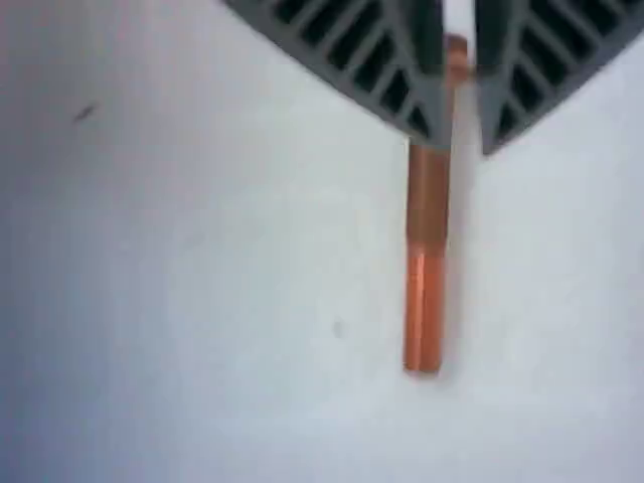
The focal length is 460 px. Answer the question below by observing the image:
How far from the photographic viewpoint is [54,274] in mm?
213

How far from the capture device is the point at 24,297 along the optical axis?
212 mm

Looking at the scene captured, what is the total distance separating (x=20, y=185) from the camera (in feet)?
0.679

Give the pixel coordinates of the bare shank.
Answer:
[425, 273]

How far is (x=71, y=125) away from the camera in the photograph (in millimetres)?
207

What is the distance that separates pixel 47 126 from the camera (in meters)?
0.206

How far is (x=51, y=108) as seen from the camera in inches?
8.10
